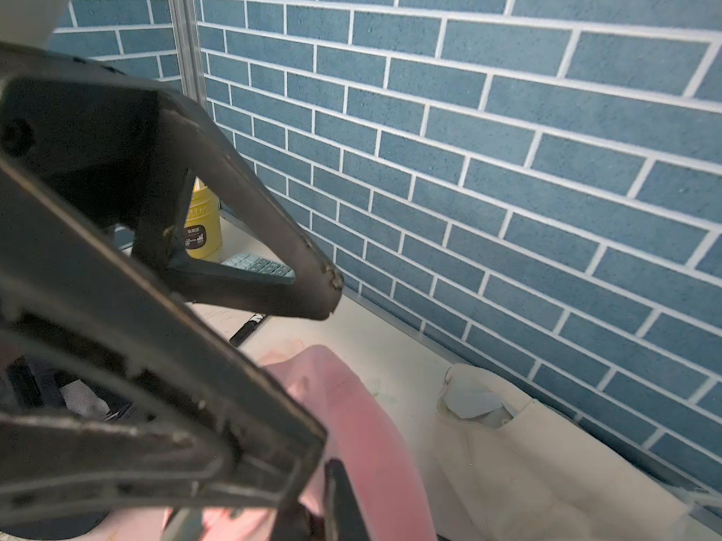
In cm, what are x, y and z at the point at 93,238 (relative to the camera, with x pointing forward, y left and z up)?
(5.0, 4.1, 0.5)

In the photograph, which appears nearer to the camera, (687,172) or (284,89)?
(687,172)

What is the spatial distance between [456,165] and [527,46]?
0.127 meters

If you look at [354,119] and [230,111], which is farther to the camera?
[230,111]

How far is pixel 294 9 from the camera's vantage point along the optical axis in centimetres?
50.3

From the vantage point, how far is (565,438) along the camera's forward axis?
322 mm

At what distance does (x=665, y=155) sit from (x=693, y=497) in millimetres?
349

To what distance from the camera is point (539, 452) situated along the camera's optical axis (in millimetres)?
330

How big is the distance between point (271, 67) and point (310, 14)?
111 mm

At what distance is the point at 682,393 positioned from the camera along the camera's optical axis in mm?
426

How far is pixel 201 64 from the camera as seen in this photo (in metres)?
0.668

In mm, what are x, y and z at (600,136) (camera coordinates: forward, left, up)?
(374, -217, 116)

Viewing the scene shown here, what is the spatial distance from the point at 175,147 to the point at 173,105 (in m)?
0.011

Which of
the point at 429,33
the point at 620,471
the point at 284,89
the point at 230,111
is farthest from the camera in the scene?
the point at 230,111

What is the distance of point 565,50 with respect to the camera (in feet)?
1.185

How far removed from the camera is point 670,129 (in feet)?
1.136

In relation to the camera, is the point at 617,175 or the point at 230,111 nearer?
the point at 617,175

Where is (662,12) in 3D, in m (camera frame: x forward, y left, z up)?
(0.321, -0.230, 0.188)

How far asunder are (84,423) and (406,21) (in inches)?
18.86

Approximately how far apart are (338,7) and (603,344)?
19.23 inches

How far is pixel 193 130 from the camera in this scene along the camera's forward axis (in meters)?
0.097

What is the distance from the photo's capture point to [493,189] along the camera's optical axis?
44.9 cm

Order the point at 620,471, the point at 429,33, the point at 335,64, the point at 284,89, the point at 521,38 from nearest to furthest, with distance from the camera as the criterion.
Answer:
1. the point at 620,471
2. the point at 521,38
3. the point at 429,33
4. the point at 335,64
5. the point at 284,89
